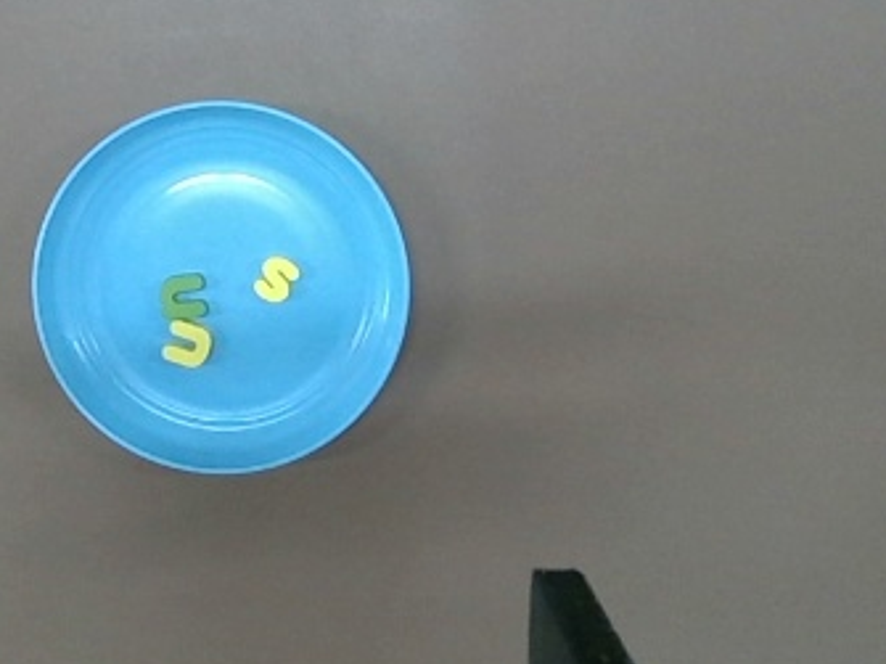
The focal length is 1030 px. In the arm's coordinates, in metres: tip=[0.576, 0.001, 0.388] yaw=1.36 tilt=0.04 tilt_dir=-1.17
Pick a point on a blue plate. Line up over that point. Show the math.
Blue plate: pixel (191, 218)
Spot straight below the gripper: (301, 240)
Offset right in the image ≈ -0.059 m
Offset up in the image ≈ 0.013 m
Image right, in the arm's axes = (cos(yaw), sin(yaw)) = (cos(1.36), sin(1.36)) = (0.209, 0.978)
Image up, in the arm's axes = (-sin(yaw), cos(yaw)) = (-0.978, 0.209)
Move = offset right × image right + offset up × image up = -0.059 × (0.209, 0.978) + 0.013 × (-0.978, 0.209) = (-0.025, -0.055) m
Target = tip + move = (0.576, 0.001) + (-0.025, -0.055) = (0.551, -0.054) m
Length of the move = √((-0.025)² + (-0.055)²) = 0.060 m
Lined up already (within 0.02 m)? 0.060 ≥ 0.02, so no
